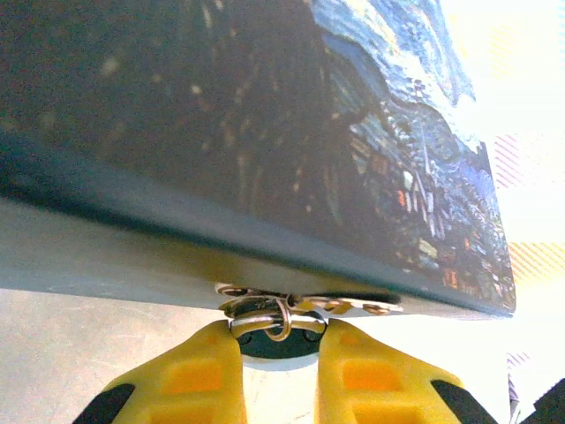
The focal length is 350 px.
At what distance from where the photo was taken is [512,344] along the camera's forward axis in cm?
56.8

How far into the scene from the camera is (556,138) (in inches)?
20.14

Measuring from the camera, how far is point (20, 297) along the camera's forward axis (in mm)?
95

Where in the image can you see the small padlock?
[278,344]

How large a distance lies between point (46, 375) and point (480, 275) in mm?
126

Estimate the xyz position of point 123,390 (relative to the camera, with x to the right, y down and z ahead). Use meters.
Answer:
(-0.027, 0.031, 0.060)

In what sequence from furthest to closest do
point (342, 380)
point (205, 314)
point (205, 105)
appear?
point (205, 314) > point (342, 380) > point (205, 105)

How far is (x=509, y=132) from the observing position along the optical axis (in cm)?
55.0

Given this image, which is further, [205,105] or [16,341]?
[16,341]

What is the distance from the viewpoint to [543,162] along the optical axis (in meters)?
0.52

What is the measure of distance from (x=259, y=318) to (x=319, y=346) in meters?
0.01

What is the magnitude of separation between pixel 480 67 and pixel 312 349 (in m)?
0.53

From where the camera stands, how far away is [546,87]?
1.691 ft

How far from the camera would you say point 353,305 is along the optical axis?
0.262 ft

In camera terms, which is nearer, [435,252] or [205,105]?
[205,105]

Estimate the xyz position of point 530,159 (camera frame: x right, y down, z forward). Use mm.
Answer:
(394, -84, 535)

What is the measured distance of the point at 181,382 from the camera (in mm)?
68

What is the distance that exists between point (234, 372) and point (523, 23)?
683mm
